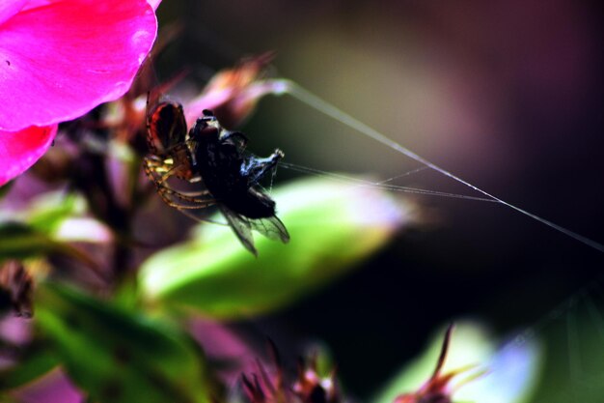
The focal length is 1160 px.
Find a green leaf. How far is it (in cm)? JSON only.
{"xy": [278, 266], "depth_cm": 9.2}
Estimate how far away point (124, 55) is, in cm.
6.1
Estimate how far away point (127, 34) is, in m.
0.062
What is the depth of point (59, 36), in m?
0.063
